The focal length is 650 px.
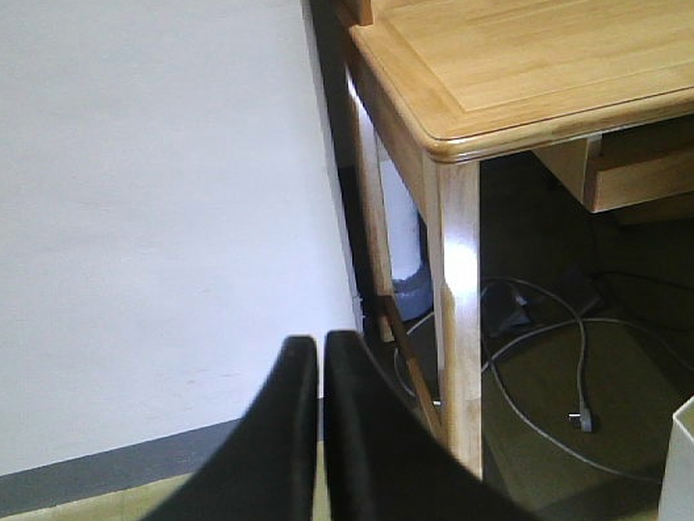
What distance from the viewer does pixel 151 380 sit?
102.6 cm

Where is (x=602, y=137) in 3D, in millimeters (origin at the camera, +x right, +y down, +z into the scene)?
(227, -110, 591)

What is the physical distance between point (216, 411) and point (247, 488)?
1.070 meters

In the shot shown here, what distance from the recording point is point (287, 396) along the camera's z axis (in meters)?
0.094

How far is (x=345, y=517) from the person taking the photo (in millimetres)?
80

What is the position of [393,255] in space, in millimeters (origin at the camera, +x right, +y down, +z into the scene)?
(95, -10, 1333)

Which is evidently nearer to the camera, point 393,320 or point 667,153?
point 667,153

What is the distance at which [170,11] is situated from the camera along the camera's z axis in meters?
0.702

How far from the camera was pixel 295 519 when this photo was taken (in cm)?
6.7

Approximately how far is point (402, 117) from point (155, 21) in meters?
0.316

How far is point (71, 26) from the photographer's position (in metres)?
0.689

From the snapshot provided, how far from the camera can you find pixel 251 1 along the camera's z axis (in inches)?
28.16

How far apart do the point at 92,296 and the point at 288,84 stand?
407 mm

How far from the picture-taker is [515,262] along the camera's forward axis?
1.544 meters

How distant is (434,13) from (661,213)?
1.073 meters

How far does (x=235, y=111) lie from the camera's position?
78.8 centimetres

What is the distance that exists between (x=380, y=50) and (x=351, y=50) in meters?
0.110

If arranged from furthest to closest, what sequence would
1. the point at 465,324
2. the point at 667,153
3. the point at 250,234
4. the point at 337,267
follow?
the point at 337,267 → the point at 250,234 → the point at 465,324 → the point at 667,153

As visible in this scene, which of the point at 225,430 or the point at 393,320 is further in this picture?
the point at 393,320

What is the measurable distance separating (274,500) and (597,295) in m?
1.464

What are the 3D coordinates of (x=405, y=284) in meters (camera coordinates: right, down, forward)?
(0.123, 0.051, 1.386)

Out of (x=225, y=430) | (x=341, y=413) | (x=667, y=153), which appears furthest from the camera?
(x=225, y=430)

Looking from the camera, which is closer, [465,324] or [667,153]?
[667,153]
